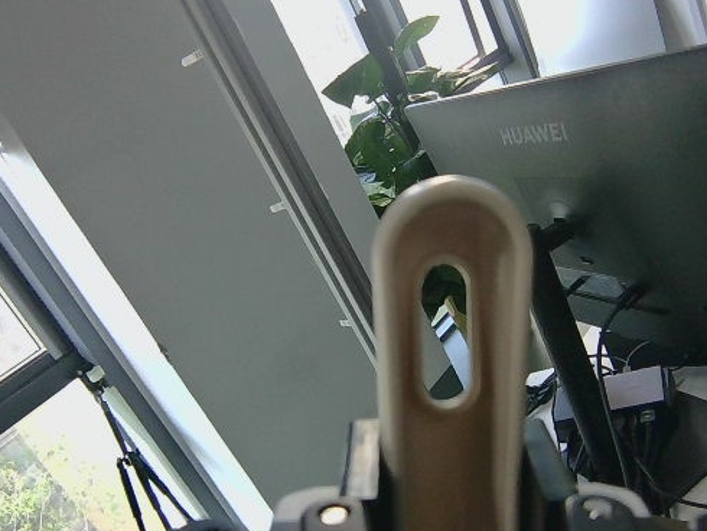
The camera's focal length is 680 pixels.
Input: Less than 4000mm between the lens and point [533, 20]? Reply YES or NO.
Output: YES.
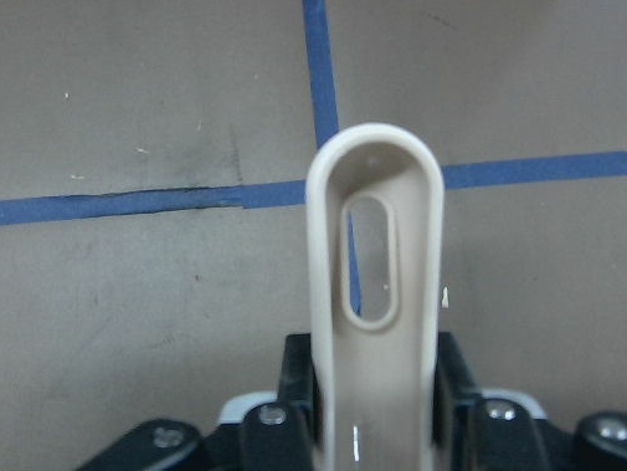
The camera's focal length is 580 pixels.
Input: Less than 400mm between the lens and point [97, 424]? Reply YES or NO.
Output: YES.
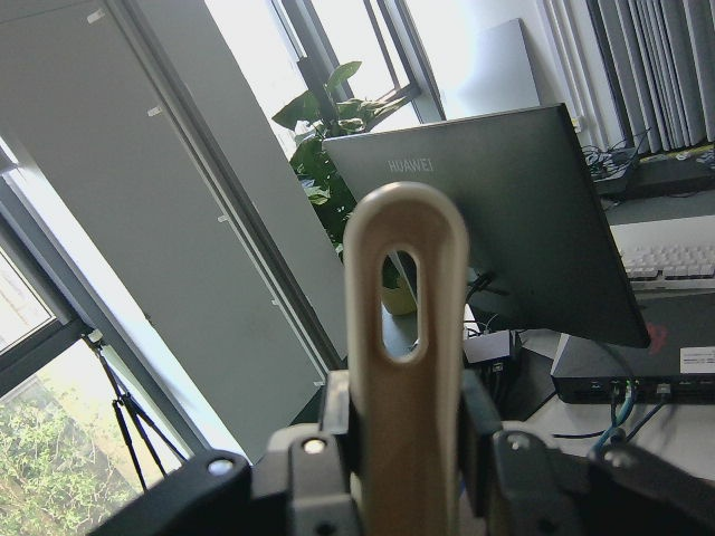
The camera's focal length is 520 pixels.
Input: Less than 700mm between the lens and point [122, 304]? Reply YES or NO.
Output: NO.
